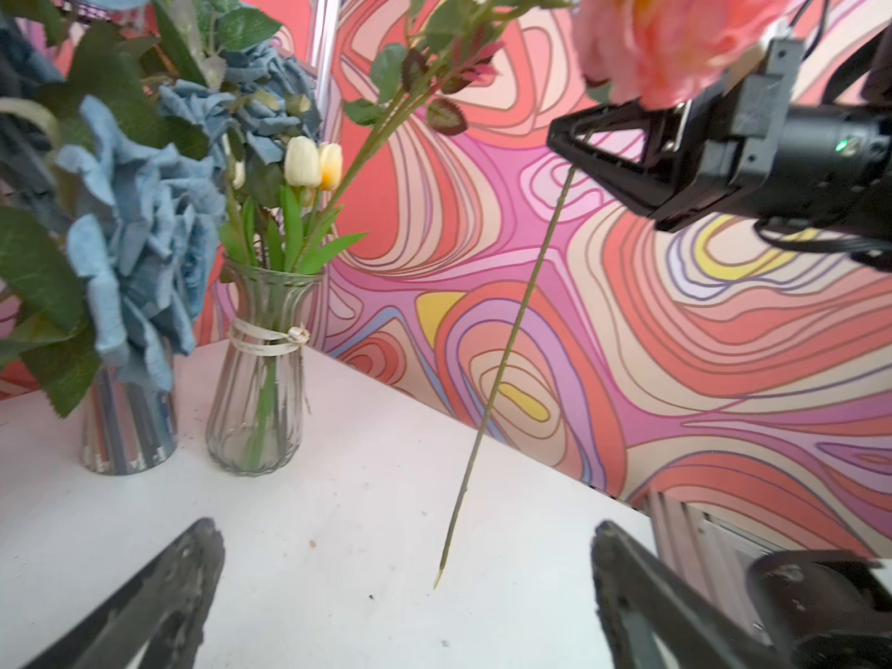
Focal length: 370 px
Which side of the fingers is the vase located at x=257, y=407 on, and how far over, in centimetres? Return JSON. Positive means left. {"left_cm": 14.5}
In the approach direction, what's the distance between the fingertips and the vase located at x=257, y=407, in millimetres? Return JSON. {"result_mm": 247}
